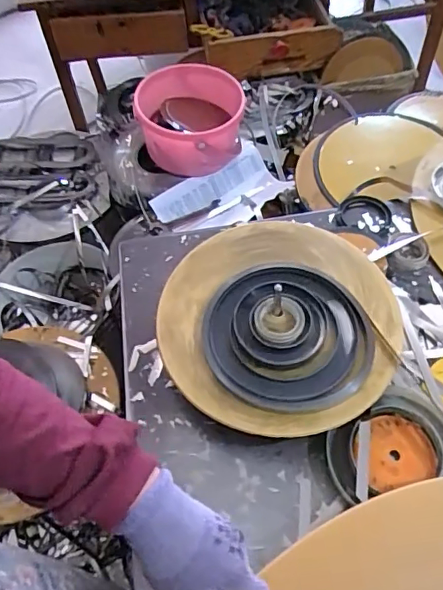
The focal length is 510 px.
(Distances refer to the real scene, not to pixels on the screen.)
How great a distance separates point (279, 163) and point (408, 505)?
84.3 centimetres

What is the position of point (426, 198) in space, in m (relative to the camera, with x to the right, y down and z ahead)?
(0.319, -0.151, 0.772)

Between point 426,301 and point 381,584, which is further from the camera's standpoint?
point 426,301

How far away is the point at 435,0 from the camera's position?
54.21 inches

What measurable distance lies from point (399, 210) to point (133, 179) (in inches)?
22.12

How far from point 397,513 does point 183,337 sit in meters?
0.287

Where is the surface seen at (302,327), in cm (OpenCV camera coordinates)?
(9.5, 3.8, 59.6)

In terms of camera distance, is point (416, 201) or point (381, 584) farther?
point (416, 201)

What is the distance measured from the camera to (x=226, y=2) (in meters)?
1.166

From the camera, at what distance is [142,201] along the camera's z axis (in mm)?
1035

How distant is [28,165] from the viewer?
1.272m

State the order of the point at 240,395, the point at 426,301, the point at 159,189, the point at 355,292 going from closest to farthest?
the point at 240,395
the point at 355,292
the point at 426,301
the point at 159,189

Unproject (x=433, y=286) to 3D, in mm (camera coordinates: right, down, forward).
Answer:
(295, -12, 699)

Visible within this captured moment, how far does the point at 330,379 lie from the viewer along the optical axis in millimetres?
562

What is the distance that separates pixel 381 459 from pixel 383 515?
8.3cm

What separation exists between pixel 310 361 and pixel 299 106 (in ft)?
2.646

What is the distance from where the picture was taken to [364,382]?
0.561 m

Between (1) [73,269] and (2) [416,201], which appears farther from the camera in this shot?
(1) [73,269]

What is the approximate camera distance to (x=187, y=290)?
643 mm

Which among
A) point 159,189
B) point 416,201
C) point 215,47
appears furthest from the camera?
point 215,47

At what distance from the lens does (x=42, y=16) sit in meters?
1.131

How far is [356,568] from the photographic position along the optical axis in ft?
1.524

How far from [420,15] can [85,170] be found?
40.64 inches
